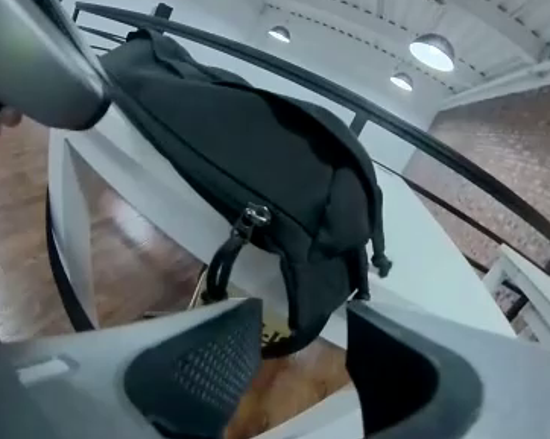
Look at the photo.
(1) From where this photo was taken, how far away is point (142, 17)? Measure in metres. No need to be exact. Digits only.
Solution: 1.08
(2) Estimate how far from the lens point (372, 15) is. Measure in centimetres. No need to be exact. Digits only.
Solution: 313
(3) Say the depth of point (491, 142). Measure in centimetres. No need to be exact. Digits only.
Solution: 212
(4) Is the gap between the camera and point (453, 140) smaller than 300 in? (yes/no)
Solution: yes
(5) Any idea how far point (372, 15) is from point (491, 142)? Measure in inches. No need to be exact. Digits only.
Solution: 129
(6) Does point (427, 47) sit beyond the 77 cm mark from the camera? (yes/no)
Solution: yes
